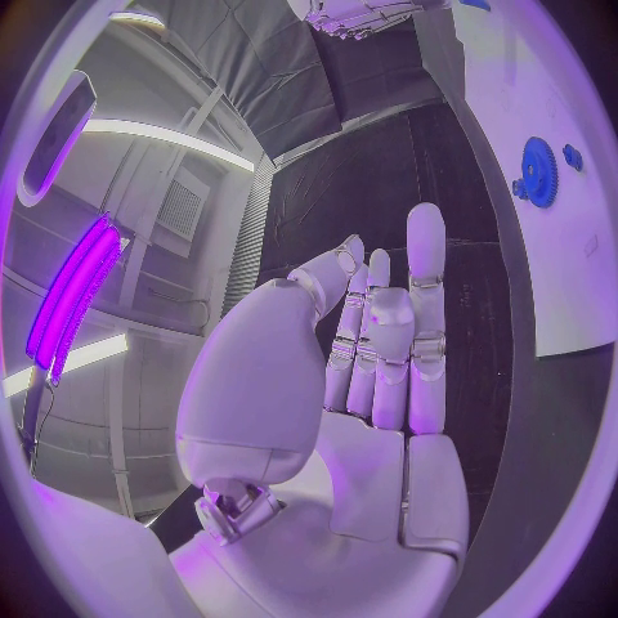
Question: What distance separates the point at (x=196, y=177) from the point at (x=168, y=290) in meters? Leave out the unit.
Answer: 1.04

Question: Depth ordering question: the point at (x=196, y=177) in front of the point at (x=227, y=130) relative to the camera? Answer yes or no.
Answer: yes

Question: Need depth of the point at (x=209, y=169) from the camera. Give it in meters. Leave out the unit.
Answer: 1.58

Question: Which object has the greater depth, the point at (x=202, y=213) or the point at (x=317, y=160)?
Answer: point at (x=202, y=213)

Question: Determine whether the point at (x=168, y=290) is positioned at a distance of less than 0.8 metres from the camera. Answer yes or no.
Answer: no

